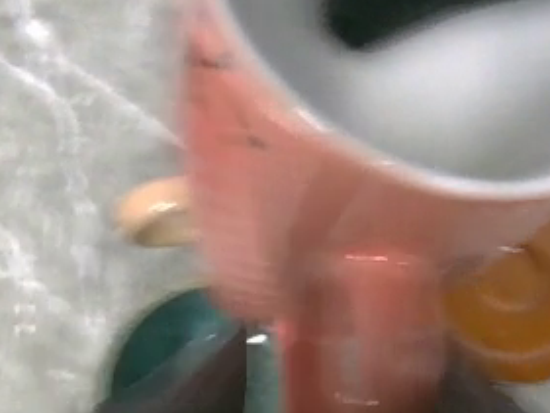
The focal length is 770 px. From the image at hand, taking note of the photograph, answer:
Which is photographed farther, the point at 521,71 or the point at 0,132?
the point at 0,132

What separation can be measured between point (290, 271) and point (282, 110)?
33 mm

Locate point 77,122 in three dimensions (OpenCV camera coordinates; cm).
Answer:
(-10.9, -4.6, 44.7)

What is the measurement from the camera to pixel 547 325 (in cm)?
37.4

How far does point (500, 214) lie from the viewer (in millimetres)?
110

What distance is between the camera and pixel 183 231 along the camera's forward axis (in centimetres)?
36.5

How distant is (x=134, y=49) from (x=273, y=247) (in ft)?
1.162

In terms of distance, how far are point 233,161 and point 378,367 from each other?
3.9 cm

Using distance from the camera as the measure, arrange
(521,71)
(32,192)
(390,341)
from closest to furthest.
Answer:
(390,341) → (521,71) → (32,192)

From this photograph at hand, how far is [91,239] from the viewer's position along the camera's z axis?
1.382 ft

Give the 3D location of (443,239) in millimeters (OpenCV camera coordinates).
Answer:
(26, 5, 116)

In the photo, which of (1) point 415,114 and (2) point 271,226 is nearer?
(2) point 271,226

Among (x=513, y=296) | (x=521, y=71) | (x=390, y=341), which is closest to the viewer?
(x=390, y=341)

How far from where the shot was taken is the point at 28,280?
1.366 feet

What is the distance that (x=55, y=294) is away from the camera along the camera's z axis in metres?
0.412

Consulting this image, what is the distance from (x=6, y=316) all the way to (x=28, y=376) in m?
0.035

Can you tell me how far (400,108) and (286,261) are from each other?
0.056m

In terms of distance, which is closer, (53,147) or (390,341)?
(390,341)

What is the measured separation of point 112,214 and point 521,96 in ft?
1.007

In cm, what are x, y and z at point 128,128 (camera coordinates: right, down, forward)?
(-8.0, -4.3, 44.3)

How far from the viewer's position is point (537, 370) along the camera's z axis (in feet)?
1.197

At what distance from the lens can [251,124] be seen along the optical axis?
11.3 cm

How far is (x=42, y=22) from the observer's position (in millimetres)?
472
